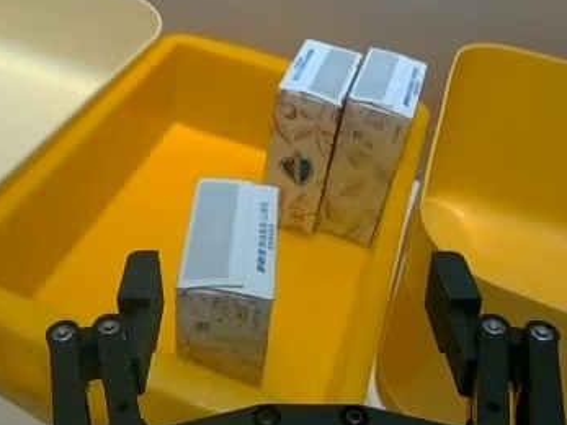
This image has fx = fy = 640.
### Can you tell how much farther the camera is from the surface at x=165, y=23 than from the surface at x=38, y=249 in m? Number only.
0.126

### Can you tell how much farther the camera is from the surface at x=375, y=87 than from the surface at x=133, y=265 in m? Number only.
0.179

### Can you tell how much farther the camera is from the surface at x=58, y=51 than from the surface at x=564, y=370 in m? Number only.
0.235

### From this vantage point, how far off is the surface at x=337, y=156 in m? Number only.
0.358

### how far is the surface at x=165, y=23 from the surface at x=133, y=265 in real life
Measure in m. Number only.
0.327

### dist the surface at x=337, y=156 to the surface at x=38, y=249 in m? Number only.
0.165

